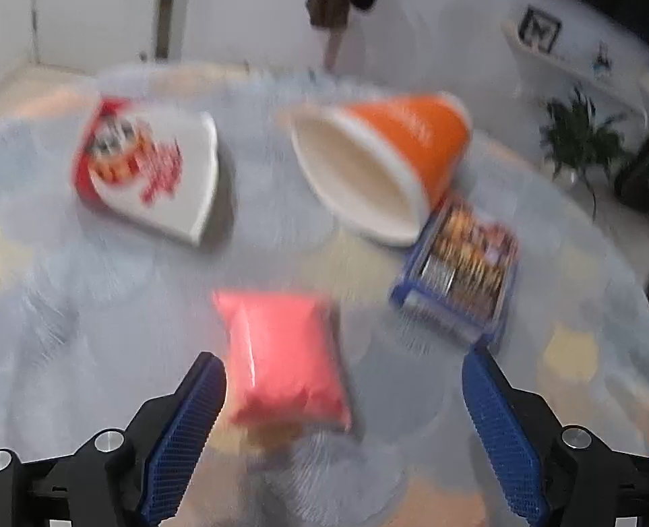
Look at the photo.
How far into the scene is the patterned tablecloth at pixel (9, 277), counting from the camera?
approx. 15.4 cm
Depth of the orange paper cup at pixel (386, 156) from the viewer?
approx. 19.9 cm
What distance separates the blue-edged snack packet at pixel (457, 270) from the camera?
approx. 20.6 cm
Which one is more distant from the lens: pixel (515, 366) or the pink packet at pixel (286, 358)?
pixel (515, 366)
Ranking pixel (507, 432) and the red-and-white wedge-shaped box at pixel (150, 166) by distance from the camera, which comes out farther?
the red-and-white wedge-shaped box at pixel (150, 166)
